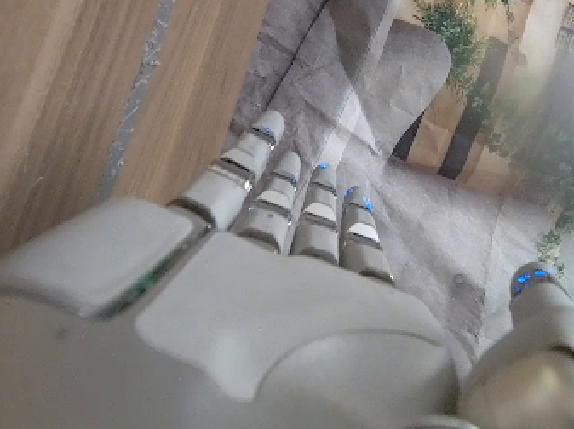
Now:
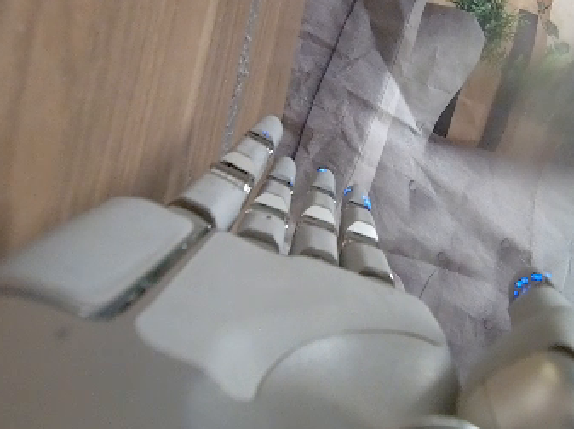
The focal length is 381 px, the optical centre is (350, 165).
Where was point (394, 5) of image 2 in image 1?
[361, 18]
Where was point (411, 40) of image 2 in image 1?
[376, 55]
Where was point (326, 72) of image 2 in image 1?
[283, 79]
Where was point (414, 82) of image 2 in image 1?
[377, 100]
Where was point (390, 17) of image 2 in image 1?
[357, 30]
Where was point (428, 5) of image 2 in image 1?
[396, 22]
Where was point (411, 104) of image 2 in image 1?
[372, 122]
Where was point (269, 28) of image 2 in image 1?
[204, 20]
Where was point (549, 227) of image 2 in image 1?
[505, 264]
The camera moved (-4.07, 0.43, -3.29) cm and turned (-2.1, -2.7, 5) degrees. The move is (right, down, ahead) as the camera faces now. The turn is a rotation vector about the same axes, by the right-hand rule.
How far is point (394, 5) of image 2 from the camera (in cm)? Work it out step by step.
Match in image 1: (361, 18)
Lens distortion: small, but non-square pixels can throw off triangulation
Depth by eye ≈ 54.0 cm
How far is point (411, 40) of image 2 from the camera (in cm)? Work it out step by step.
Match in image 1: (376, 55)
Lens distortion: small, but non-square pixels can throw off triangulation
Depth by eye ≈ 54.6 cm
